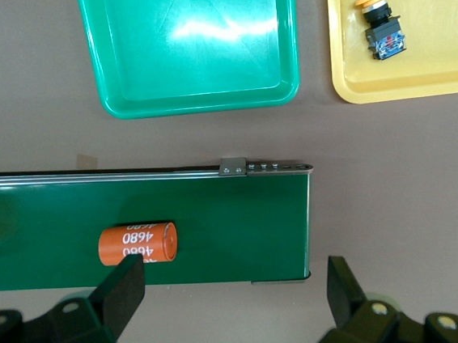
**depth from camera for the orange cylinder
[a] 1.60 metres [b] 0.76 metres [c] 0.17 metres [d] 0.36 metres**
d

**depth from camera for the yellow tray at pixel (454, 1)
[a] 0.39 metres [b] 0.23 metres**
a

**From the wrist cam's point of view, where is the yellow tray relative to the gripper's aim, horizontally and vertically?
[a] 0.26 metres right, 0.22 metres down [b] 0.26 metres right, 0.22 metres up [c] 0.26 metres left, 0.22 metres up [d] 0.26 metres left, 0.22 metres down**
b

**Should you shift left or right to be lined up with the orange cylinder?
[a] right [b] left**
b

